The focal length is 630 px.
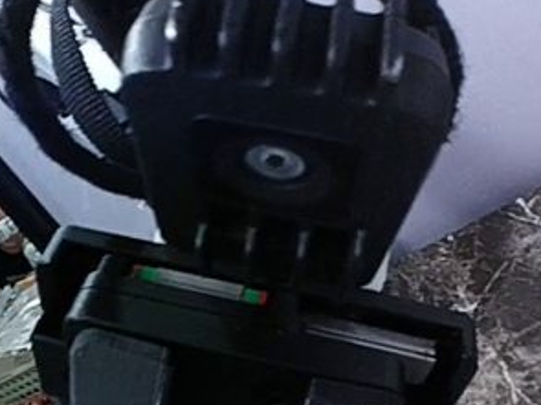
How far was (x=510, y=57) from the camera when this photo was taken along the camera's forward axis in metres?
0.615

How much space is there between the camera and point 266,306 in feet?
0.430

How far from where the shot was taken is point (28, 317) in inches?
31.20

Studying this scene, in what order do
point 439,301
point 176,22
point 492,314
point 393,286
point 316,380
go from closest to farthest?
point 176,22, point 316,380, point 492,314, point 439,301, point 393,286

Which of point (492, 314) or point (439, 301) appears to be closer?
point (492, 314)

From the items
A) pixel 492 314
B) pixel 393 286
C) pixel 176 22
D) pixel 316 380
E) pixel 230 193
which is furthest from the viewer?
pixel 393 286

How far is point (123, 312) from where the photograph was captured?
123 millimetres

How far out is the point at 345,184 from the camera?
0.077 meters

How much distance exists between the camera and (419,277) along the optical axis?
0.619 meters

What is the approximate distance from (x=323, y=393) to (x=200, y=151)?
0.061 meters

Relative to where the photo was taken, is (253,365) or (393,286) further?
(393,286)

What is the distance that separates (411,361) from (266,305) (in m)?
0.034

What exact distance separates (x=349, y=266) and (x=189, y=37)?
44mm

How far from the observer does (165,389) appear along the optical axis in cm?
11.4

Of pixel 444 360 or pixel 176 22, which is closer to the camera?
pixel 176 22

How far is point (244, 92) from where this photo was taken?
0.066 meters

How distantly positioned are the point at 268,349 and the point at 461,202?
598 mm

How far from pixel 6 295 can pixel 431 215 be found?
0.918 m

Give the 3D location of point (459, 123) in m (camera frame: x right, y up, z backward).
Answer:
(0.199, 0.084, -0.642)

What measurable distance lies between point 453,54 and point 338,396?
0.230 feet

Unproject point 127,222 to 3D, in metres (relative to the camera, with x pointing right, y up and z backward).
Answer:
(-0.164, -0.023, -0.710)

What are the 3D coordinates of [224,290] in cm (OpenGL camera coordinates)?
(-1.0, -1.9, -13.3)

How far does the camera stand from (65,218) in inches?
27.79
